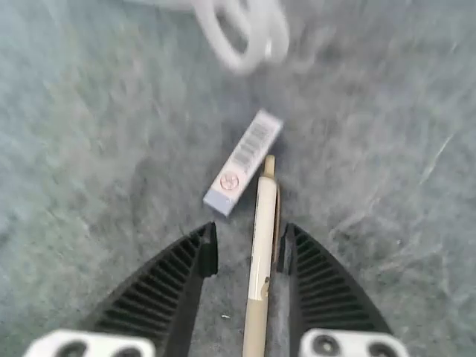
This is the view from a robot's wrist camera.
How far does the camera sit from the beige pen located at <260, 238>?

Roughly 17.2 centimetres.

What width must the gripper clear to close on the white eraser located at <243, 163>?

It measures about 1.7 centimetres.

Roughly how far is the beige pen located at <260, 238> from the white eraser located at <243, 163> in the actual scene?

I get 4.1 centimetres.

